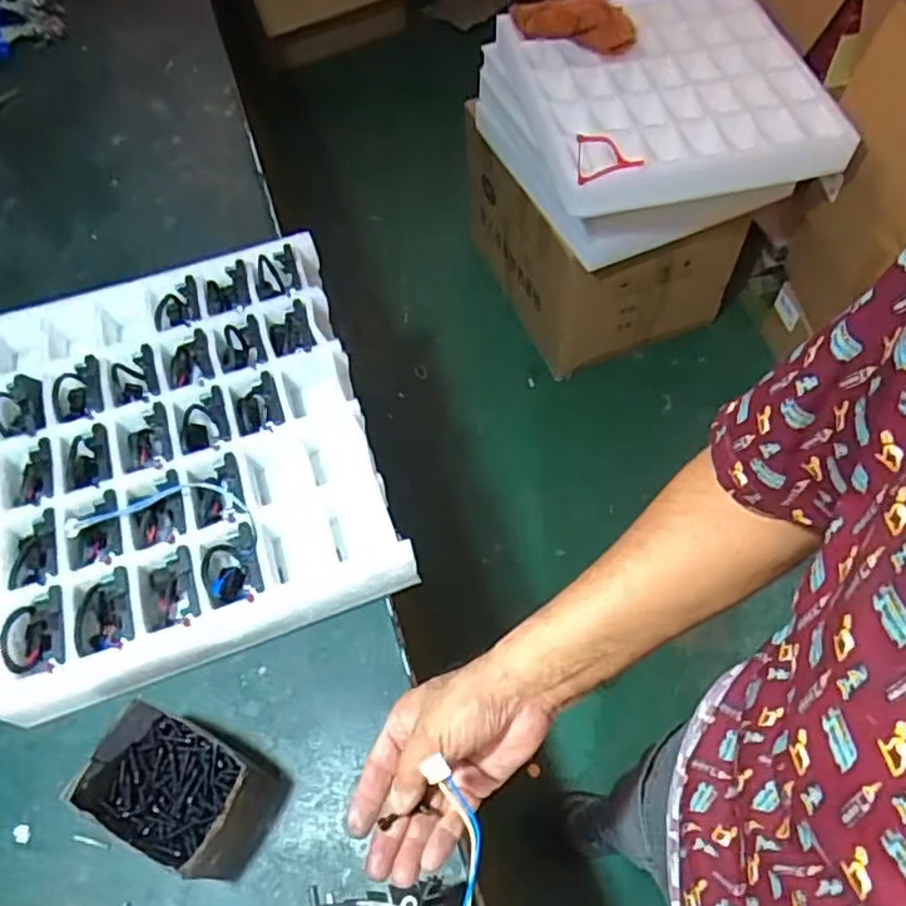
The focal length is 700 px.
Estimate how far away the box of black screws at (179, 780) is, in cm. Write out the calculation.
Edges: (99, 742), (263, 841)
Physical size ~ 17.6 cm
Size in pixels = sqrt((263 - 99)**2 + (841 - 742)**2) = 192 px
Depth = focal length * physical size / size in pixels = 700 * 17.6 / 192 = 64.2 cm
